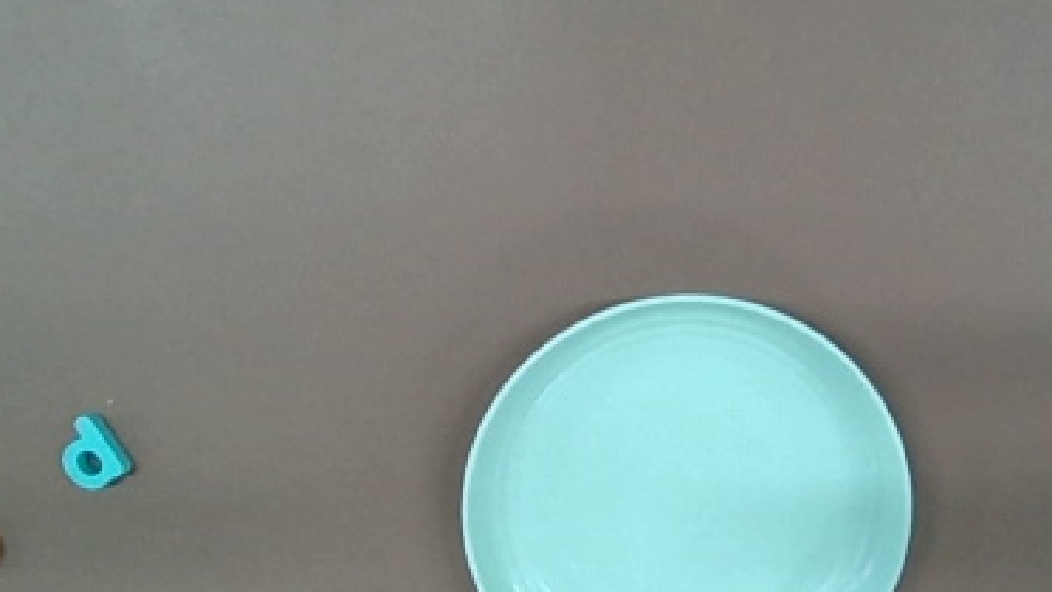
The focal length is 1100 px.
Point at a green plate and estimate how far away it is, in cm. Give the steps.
Position in the image: (689, 494)
Endpoints: (463, 508), (909, 508)
Size in the image = 909 - 463 = 446 px
Actual size ≈ 19.8 cm
Distance = focal length * actual size / size in the image = 1100 * 19.8 / 446 = 48.8 cm
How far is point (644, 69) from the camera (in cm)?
46.8
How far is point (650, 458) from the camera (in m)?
0.50
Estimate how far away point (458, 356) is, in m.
0.49
